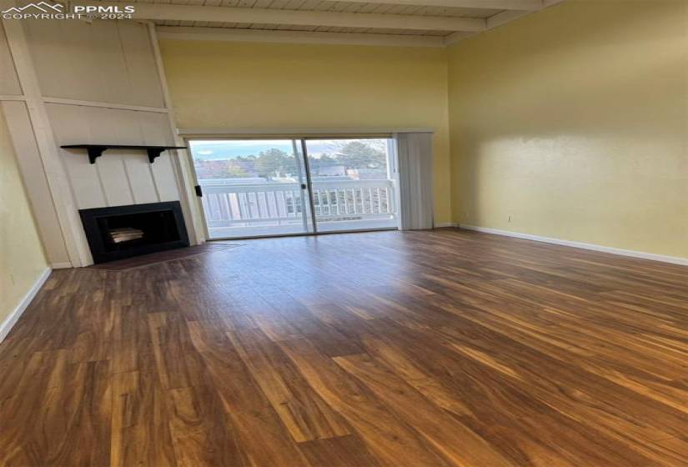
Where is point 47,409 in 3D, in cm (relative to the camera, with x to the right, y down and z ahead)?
(-129, 76, 150)

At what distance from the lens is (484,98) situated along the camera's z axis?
534 centimetres

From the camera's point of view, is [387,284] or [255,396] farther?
[387,284]

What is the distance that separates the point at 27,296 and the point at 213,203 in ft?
11.0

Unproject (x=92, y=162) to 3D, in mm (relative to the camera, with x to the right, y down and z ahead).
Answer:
(-3161, -895, 4355)

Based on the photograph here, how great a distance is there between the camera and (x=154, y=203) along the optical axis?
4.97 metres

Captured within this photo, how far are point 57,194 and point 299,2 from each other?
3722mm

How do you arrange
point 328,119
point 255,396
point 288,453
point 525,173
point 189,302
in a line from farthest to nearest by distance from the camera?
point 328,119 > point 525,173 > point 189,302 > point 255,396 > point 288,453

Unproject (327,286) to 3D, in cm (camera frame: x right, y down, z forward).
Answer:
(-15, 47, 311)

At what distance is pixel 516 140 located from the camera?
16.0 feet

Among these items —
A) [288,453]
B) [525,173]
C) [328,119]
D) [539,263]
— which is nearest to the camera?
[288,453]

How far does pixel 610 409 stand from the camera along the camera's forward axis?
1.36 m

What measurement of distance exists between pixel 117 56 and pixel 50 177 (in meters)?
1.81

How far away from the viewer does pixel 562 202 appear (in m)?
4.36

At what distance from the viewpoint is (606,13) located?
3.62 metres

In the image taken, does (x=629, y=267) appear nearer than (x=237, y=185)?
Yes

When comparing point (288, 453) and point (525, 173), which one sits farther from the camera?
point (525, 173)

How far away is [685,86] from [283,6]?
434 centimetres

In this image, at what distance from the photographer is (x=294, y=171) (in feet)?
19.4

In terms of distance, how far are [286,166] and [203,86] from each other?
5.59 feet

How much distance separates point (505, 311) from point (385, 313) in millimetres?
807

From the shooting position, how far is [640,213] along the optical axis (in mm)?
3600

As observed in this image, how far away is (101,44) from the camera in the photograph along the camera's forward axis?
4.44 metres
